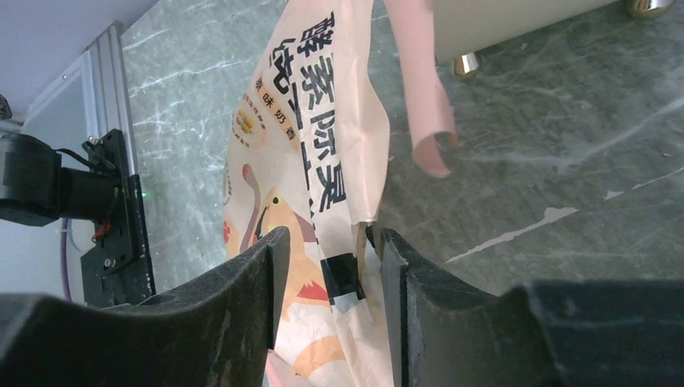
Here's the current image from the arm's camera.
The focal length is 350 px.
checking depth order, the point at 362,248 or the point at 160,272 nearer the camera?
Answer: point at 362,248
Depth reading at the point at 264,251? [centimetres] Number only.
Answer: 11.1
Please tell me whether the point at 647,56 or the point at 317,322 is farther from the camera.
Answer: point at 647,56
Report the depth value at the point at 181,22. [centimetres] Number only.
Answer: 48.7
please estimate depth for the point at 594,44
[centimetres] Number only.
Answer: 25.9
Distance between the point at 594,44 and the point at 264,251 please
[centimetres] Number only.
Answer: 28.8
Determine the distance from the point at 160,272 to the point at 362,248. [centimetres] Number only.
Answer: 35.4
